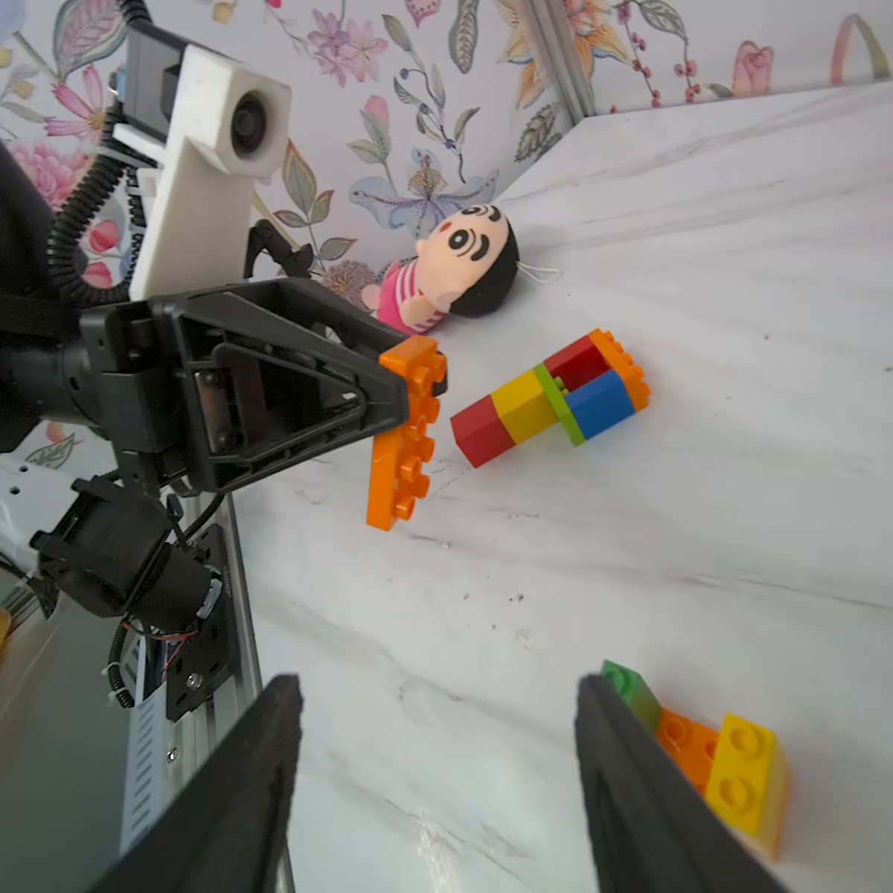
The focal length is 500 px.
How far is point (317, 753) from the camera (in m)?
0.32
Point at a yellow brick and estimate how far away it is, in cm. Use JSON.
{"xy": [524, 407], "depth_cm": 37.4}
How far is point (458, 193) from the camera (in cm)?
78.2
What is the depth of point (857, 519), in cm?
24.0
